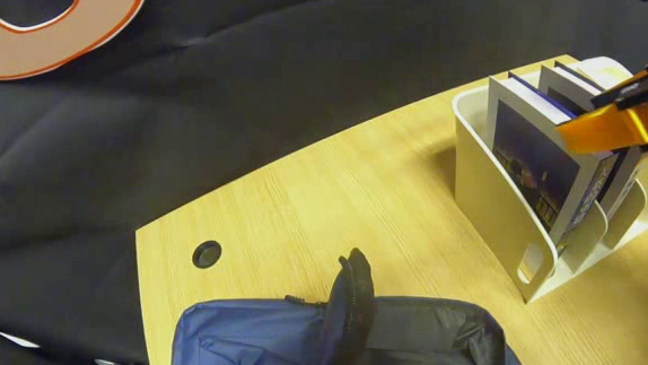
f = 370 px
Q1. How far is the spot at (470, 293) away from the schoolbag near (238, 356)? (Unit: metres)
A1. It comes to 0.316 metres.

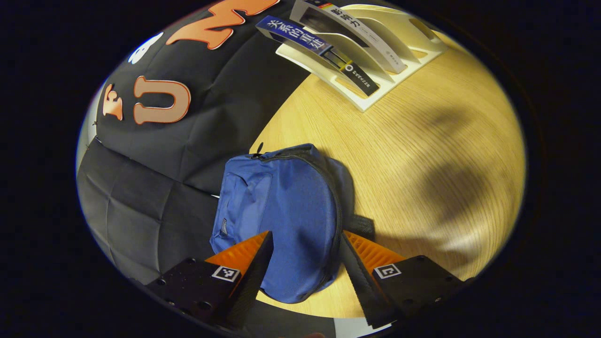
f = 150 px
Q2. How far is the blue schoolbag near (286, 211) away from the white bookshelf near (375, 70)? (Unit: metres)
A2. It comes to 0.313 metres.

